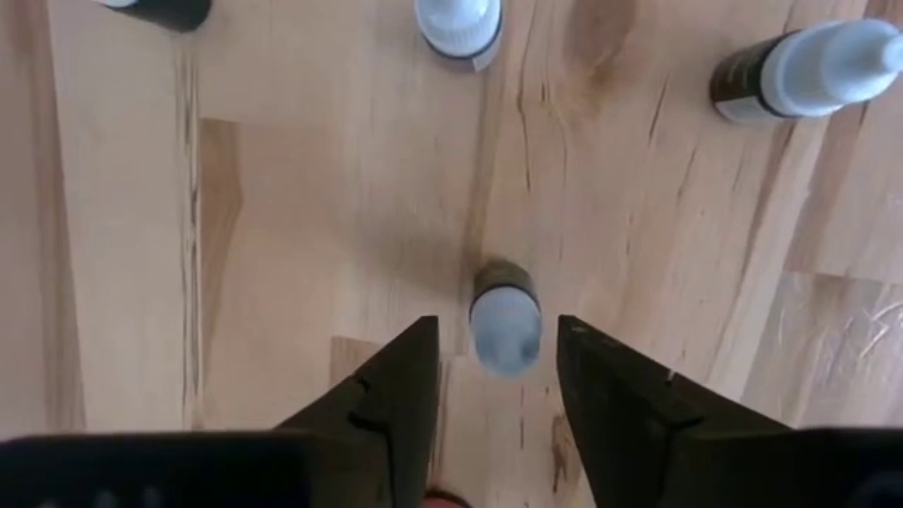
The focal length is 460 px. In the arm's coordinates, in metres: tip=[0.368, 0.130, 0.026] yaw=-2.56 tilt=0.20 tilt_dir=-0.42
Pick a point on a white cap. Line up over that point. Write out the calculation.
White cap: at (507, 339)
Spot straight below the gripper: (503, 333)
Gap right in the image ≈ 0.001 m
Gap up in the image ≈ 0.002 m
Image right, in the arm's axes = (cos(yaw), sin(yaw)) = (cos(-2.56), sin(-2.56)) = (-0.836, -0.549)
Image up, in the arm's axes = (-sin(yaw), cos(yaw)) = (0.549, -0.836)
Move = gap right × image right + gap up × image up = 0.001 × (-0.836, -0.549) + 0.002 × (0.549, -0.836) = (0.000, -0.002) m
Target = tip + move = (0.368, 0.130) + (0.000, -0.002) = (0.368, 0.128) m
Length of the move = √(0.000² + (-0.002)²) = 0.002 m
Lined up before the move (within 0.02 m)? 0.002 < 0.02, so yes
